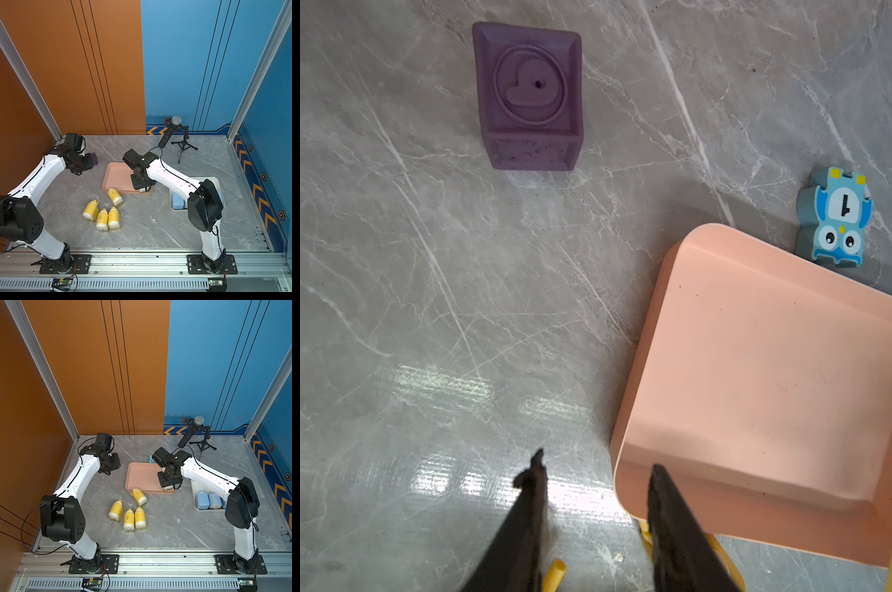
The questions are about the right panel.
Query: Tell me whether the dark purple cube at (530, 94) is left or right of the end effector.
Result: Left
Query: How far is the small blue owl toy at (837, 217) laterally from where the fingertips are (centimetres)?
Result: 18.4 centimetres right
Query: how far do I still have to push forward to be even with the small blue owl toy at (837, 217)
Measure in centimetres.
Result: 19.6 centimetres
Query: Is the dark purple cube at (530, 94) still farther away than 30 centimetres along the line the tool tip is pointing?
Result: No
